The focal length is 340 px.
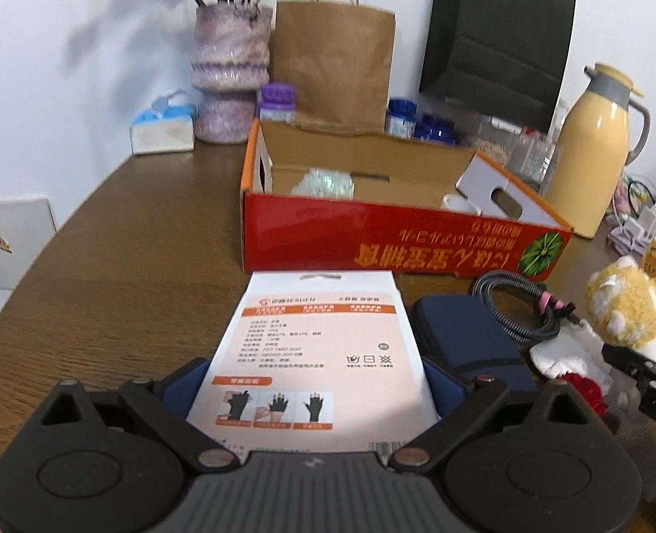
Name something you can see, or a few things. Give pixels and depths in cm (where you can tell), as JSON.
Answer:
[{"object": "table", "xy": [138, 248], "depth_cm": 26.5}, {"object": "flat glove package", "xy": [317, 360]}, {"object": "red cardboard box", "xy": [407, 243], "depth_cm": 25.9}]

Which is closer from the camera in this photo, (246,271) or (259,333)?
(259,333)

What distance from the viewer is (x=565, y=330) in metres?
0.245

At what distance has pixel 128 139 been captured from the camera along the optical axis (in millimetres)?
579

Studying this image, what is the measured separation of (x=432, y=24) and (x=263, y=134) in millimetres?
419

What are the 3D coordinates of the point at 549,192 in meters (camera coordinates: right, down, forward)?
(0.396, -0.135, 0.493)

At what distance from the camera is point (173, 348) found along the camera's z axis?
191mm

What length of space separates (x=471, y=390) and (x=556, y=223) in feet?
1.004

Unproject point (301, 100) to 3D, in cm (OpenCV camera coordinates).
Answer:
(-4.4, -28.7, 52.6)

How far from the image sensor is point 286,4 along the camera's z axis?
0.430m

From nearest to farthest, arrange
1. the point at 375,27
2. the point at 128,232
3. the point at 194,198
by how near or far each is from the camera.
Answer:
the point at 128,232 < the point at 194,198 < the point at 375,27

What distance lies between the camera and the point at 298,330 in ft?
0.523

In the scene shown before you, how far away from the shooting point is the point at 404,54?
54.5 centimetres

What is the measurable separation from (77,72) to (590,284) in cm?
85.9

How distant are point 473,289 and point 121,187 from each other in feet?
1.355

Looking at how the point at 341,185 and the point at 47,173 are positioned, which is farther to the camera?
the point at 47,173

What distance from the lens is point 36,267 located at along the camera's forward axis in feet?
0.726

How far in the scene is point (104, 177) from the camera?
617mm
